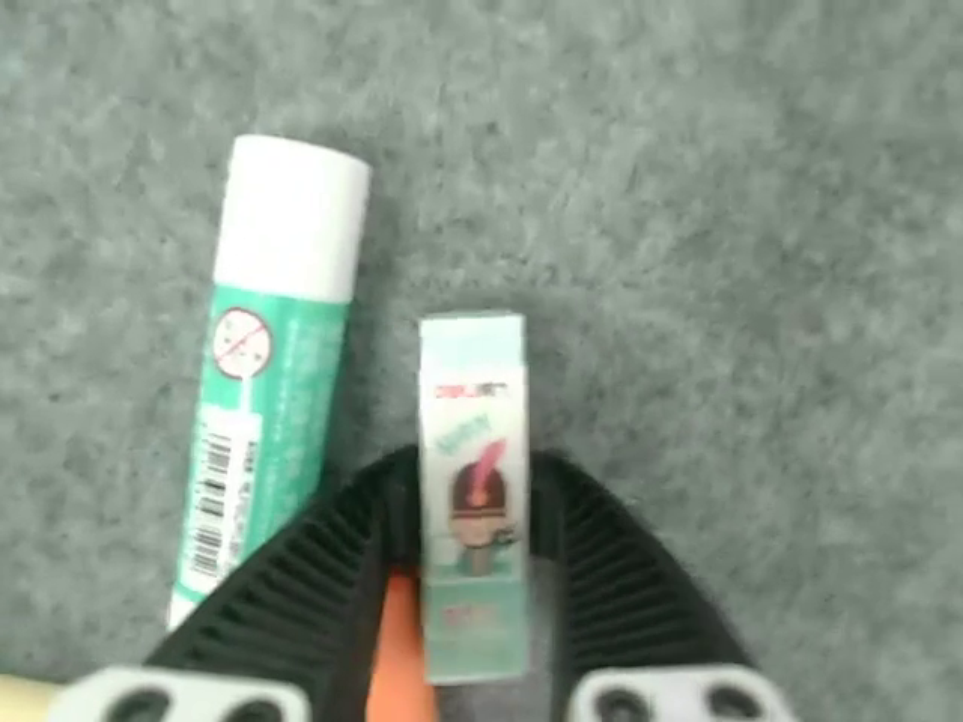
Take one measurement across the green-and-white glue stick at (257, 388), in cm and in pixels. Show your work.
Physical size ≈ 1.8 cm
Edge pixels: (201, 380), (332, 399)
Size in pixels = √((332 - 201)² + (399 - 380)²) = 132 px
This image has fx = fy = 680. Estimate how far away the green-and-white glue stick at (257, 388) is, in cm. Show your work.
Depth = focal length · physical size / size in pixels = 680 · 1.8 / 132 = 9.3 cm
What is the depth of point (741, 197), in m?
0.12
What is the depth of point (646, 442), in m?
0.12
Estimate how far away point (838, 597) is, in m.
0.13
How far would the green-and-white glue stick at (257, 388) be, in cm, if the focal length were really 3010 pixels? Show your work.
Depth = focal length · physical size / size in pixels = 3010 · 1.8 / 132 = 41.0 cm
